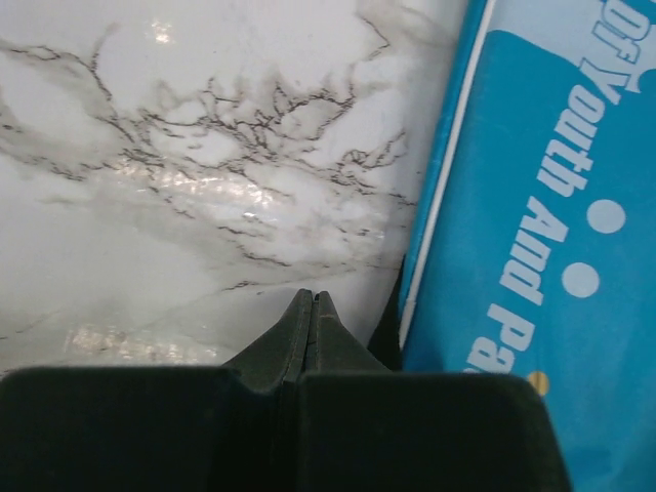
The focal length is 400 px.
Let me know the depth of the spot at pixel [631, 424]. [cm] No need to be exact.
15 cm
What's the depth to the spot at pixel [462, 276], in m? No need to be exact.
0.15 m
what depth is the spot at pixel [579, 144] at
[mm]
151 mm
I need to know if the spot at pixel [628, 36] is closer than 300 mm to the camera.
yes
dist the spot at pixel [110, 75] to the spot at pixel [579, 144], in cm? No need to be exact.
18 cm
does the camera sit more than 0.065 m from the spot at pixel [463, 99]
yes
